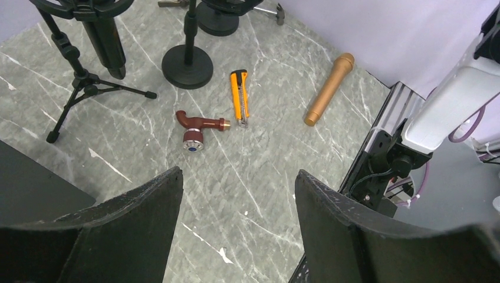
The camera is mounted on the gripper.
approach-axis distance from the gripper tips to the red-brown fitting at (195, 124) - 26.0cm
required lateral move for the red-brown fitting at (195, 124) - left
